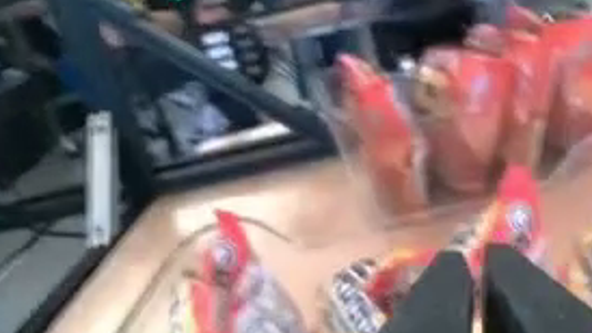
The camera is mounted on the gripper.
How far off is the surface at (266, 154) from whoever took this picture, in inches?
31.7 in

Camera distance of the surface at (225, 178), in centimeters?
82.4 cm

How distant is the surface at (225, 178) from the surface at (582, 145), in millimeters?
411 mm

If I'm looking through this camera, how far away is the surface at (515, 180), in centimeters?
32.2 cm

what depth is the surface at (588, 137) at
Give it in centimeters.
56.6 cm

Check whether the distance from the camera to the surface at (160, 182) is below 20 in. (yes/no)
no

